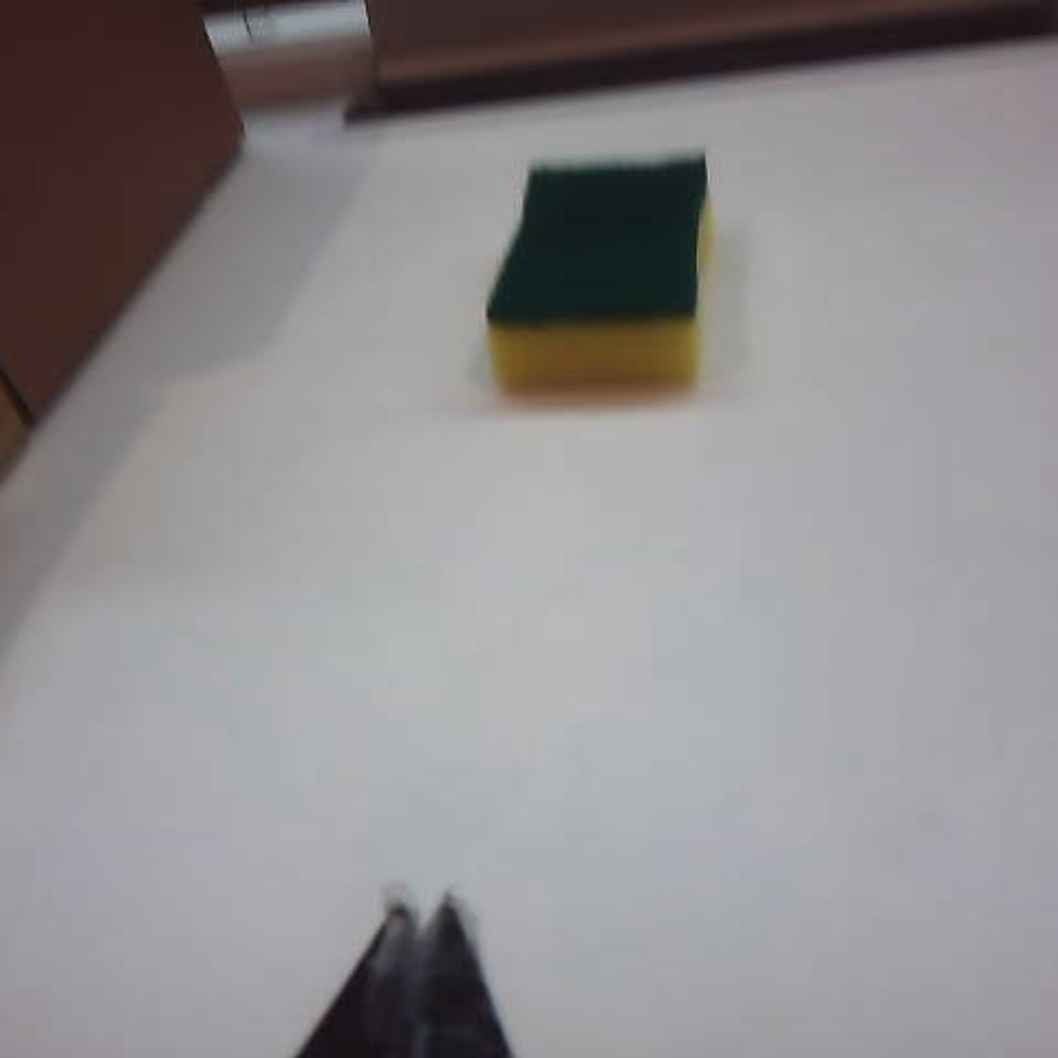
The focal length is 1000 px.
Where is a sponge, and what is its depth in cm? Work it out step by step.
Position in the image: (591, 303)
Edges: (501, 275), (697, 267)
Apparent span = √((697 - 501)² + (275 - 267)²) = 196 px
Physical span ≈ 6.7 cm
Distance = focal length · physical span / apparent span = 1000 · 6.7 / 196 = 34.2 cm
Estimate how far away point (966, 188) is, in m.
0.393
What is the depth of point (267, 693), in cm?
27.0
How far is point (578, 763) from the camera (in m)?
0.239
